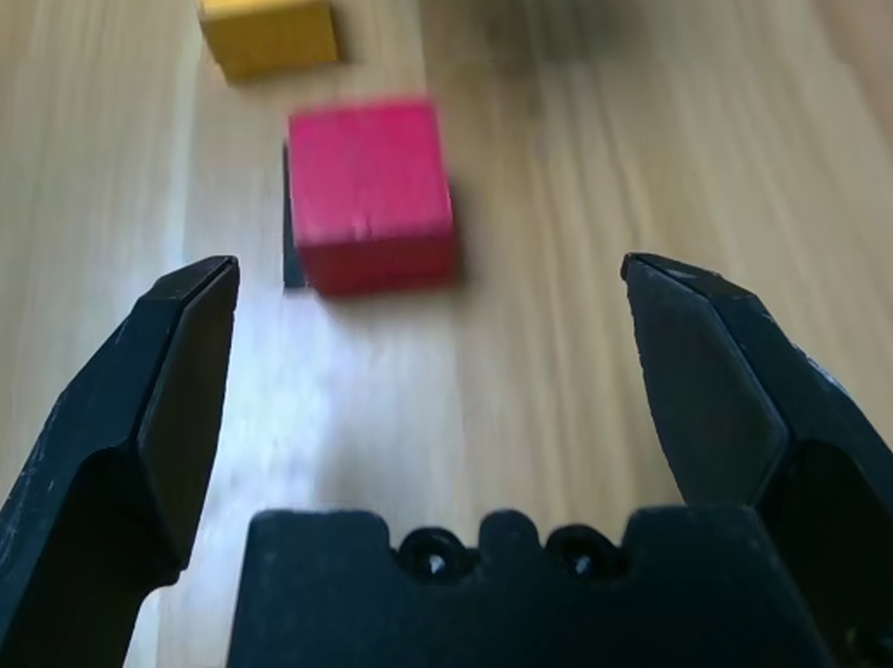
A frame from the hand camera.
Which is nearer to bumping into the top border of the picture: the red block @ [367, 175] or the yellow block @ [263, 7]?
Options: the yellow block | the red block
the yellow block
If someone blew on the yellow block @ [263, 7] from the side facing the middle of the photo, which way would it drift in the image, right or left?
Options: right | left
left
